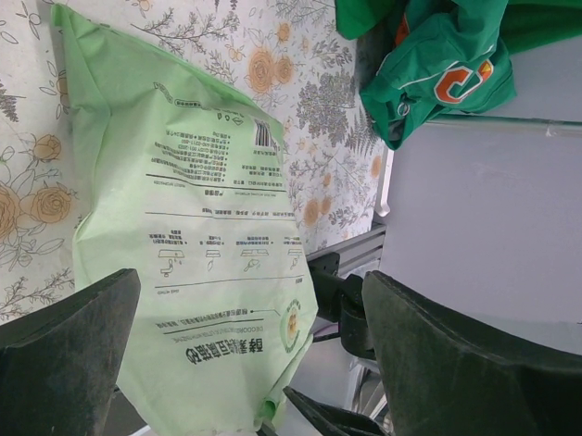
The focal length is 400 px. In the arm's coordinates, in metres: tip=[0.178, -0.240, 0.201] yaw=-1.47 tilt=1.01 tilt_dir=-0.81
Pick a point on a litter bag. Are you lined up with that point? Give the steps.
Litter bag: pixel (178, 185)
Spot straight below the gripper: (25, 196)
Gap right in the image ≈ 0.071 m
Gap up in the image ≈ 0.004 m
Image right, in the arm's axes = (cos(yaw), sin(yaw)) = (cos(-1.47), sin(-1.47)) = (0.101, -0.995)
Image up, in the arm's axes = (-sin(yaw), cos(yaw)) = (0.995, 0.101)
Move = gap right * image right + gap up * image up = 0.071 * (0.101, -0.995) + 0.004 * (0.995, 0.101) = (0.011, -0.070) m
Target = tip + move = (0.178, -0.240) + (0.011, -0.070) = (0.189, -0.310) m
Length of the move = sqrt(0.011^2 + (-0.070)^2) = 0.071 m
Lined up (within 0.02 m)? 0.071 >= 0.02, so no
